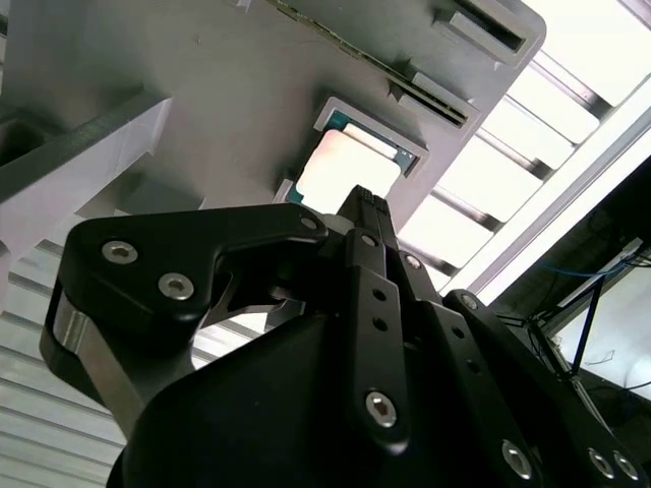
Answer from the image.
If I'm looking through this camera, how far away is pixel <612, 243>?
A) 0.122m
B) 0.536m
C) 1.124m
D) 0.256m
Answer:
C
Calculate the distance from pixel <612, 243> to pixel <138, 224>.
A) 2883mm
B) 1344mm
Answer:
B
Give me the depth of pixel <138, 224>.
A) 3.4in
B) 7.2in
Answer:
A
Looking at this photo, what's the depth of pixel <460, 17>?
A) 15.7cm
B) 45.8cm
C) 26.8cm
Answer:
A
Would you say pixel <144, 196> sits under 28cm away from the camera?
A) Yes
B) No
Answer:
A
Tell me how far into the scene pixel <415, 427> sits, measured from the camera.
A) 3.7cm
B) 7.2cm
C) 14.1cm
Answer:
B
